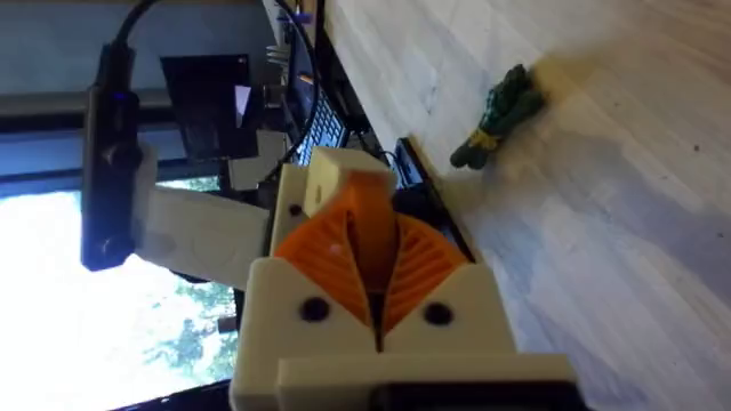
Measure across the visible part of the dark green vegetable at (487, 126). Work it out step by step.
True size ≈ 9.4 cm
Endpoints: (451, 164), (533, 81)
Size in the image = √((533 - 451)² + (164 - 81)²) = 117 px
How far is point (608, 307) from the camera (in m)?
0.260
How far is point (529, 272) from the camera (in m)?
0.329
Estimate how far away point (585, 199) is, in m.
0.266
